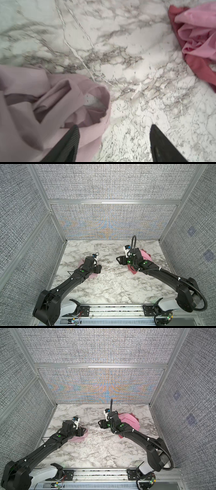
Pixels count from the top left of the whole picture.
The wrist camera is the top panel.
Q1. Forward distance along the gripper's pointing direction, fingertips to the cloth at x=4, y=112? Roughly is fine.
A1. 3 centimetres

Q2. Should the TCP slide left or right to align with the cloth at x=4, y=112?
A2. left

